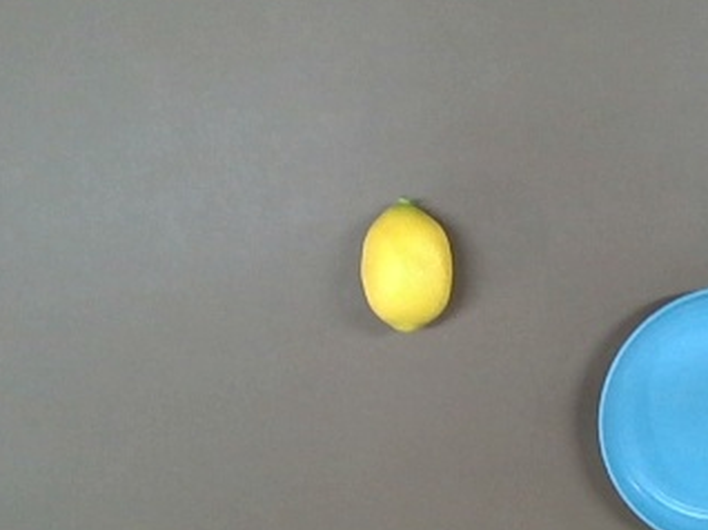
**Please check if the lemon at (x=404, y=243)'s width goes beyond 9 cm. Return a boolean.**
false

